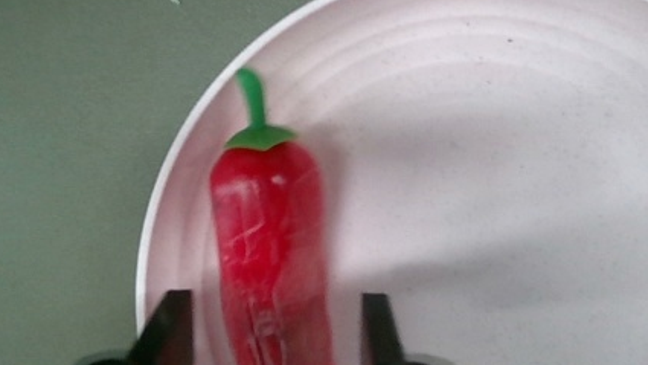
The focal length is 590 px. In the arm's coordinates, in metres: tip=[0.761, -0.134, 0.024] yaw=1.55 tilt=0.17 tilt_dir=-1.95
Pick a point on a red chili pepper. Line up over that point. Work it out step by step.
Red chili pepper: at (272, 252)
Spot straight below the gripper: (275, 323)
Gap right in the image ≈ 0.000 m
Gap up in the image ≈ 0.020 m
Image right, in the arm's axes = (cos(yaw), sin(yaw)) = (cos(1.55), sin(1.55)) = (0.021, 1.000)
Image up, in the arm's axes = (-sin(yaw), cos(yaw)) = (-1.000, 0.021)
Move = gap right × image right + gap up × image up = 0.000 × (0.021, 1.000) + 0.020 × (-1.000, 0.021) = (-0.020, 0.000) m
New position = tip + move = (0.761, -0.134) + (-0.020, 0.000) = (0.741, -0.134) m
Distance to move = √((-0.020)² + 0.000²) = 0.02000 m
Lined up before moving (within 0.02 m)? 0.02000 ≥ 0.02, so no
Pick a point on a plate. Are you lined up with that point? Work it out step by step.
Plate: at (552, 187)
Spot straight below the gripper: (275, 323)
Gap right in the image ≈ 0.079 m
Gap up in the image ≈ 0.034 m
Image right, in the arm's axes = (cos(yaw), sin(yaw)) = (cos(1.55), sin(1.55)) = (0.021, 1.000)
Image up, in the arm's axes = (-sin(yaw), cos(yaw)) = (-1.000, 0.021)
Move = gap right × image right + gap up × image up = 0.079 × (0.021, 1.000) + 0.034 × (-1.000, 0.021) = (-0.032, 0.080) m
New position = tip + move = (0.761, -0.134) + (-0.032, 0.080) = (0.729, -0.054) m
Distance to move = √((-0.032)² + 0.080²) = 0.086 m
Lined up (within 0.02 m)? 0.086 ≥ 0.02, so no
